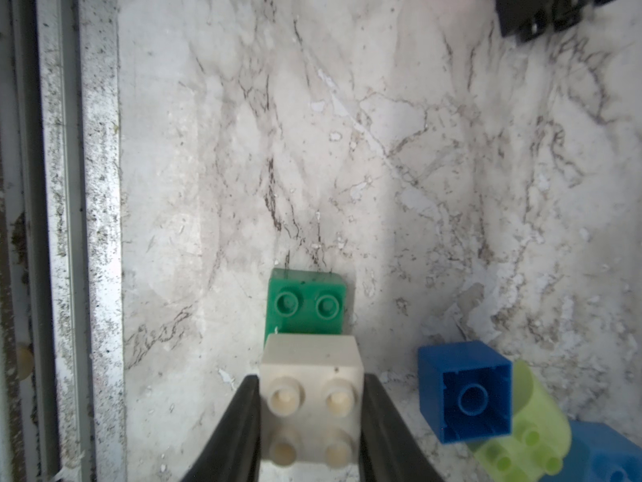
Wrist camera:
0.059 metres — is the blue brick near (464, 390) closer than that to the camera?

No.

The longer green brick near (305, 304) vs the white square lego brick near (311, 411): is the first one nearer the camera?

No.

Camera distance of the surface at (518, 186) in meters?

Approximately 0.137 metres.

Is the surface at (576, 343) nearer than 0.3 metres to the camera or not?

Yes.

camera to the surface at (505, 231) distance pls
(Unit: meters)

I'd estimate 0.138 metres.

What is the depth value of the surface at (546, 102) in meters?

The depth is 0.134 metres.

